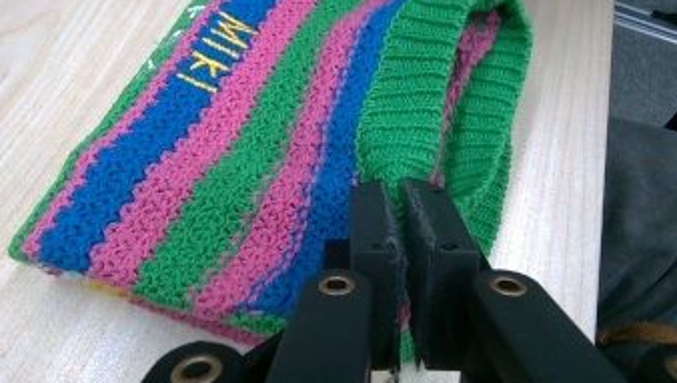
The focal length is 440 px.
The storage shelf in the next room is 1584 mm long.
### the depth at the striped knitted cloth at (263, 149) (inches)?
4.8 inches

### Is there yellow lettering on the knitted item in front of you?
Yes, there is yellow lettering on it.

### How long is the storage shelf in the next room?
The storage shelf in the next room is 1584 mm long.

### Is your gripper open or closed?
My gripper is closed or very nearly closed, with only a thin gap between its fingers.

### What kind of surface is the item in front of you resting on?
It is resting on a pale surface with a wood-grain look.

